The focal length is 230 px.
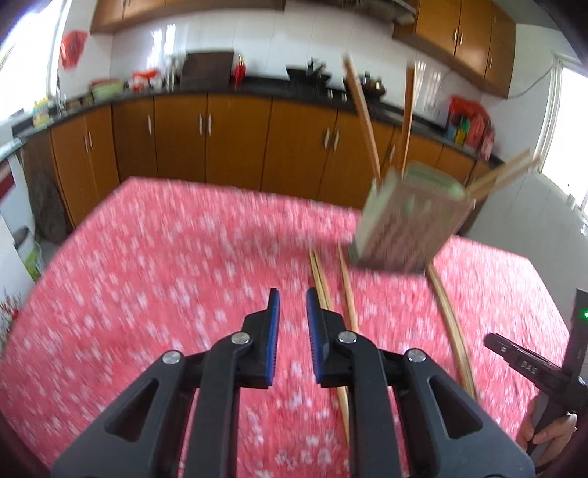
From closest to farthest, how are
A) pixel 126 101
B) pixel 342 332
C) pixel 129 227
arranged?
pixel 342 332 < pixel 129 227 < pixel 126 101

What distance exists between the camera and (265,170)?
4.568ft

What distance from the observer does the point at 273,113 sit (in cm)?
114.8

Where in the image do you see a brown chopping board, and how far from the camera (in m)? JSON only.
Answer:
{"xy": [207, 66], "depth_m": 1.287}

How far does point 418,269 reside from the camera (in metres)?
0.304

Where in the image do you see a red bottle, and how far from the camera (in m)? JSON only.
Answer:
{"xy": [240, 72], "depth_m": 1.339}

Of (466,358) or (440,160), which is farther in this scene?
(440,160)

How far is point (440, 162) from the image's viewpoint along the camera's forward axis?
4.287ft

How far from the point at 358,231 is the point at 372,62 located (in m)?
1.840

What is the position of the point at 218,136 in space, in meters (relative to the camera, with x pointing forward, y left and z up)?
(1.223, 0.456, 0.634)

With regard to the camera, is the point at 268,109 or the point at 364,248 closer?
the point at 364,248

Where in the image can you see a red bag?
(72,50)

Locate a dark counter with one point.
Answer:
(257, 83)

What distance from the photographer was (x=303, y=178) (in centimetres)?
143.3

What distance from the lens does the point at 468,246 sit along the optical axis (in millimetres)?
426

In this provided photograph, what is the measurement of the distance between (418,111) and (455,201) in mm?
1984

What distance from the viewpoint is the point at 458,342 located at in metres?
0.218

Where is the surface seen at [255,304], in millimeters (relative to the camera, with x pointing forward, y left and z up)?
(233, 40, -69)

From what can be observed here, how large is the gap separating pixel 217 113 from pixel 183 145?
1.019ft

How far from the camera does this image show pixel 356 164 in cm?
136.1

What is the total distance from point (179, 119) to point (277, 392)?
1.472 metres
